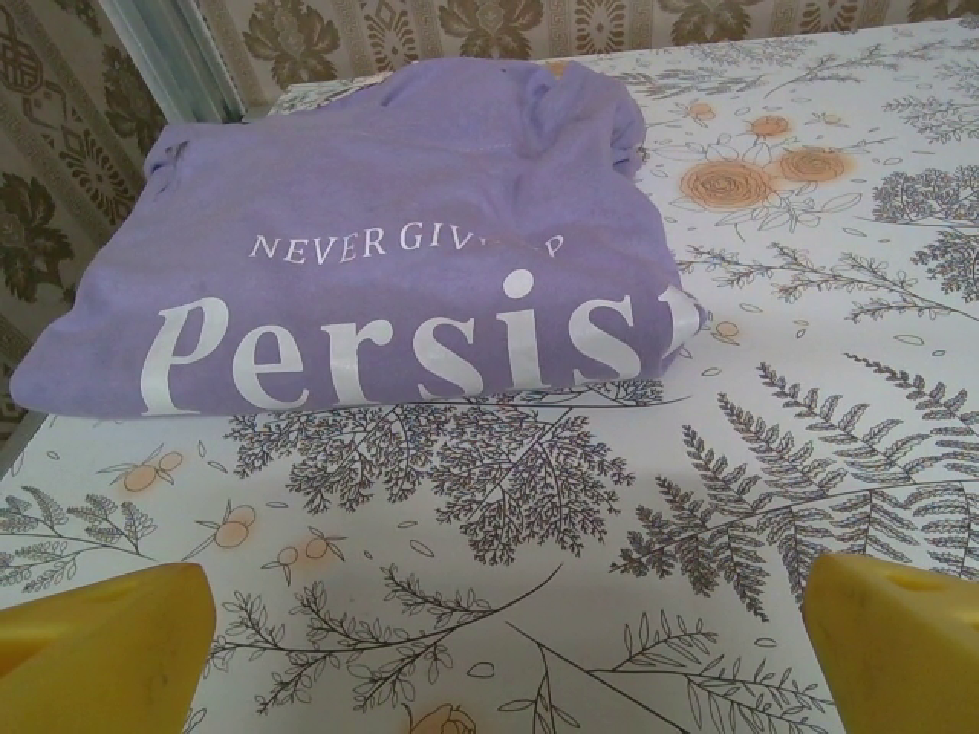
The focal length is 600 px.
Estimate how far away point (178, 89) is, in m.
0.413
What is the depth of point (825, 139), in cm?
28.4
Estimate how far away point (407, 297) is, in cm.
19.7
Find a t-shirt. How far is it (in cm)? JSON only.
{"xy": [398, 291], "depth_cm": 19.8}
